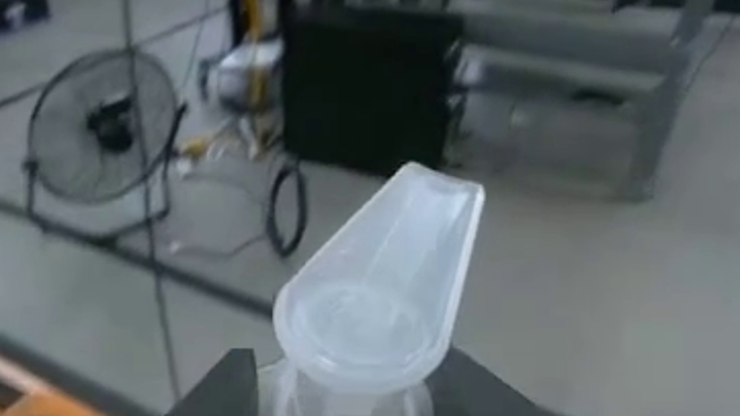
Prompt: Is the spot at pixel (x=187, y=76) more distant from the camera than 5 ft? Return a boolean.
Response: True

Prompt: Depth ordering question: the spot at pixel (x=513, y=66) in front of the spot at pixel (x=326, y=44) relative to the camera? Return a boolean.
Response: False

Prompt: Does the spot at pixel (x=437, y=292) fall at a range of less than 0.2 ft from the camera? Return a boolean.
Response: False

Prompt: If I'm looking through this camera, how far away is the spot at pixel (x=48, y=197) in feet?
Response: Somewhere near 7.6 ft.

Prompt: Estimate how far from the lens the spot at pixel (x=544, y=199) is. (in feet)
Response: I'd say 8.3 ft.

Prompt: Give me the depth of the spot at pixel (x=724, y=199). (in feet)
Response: Somewhere near 8.5 ft.

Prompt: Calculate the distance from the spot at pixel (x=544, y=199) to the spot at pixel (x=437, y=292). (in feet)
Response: ~8.2 ft

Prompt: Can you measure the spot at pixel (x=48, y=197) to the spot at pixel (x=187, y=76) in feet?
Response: Somewhere around 3.9 ft.

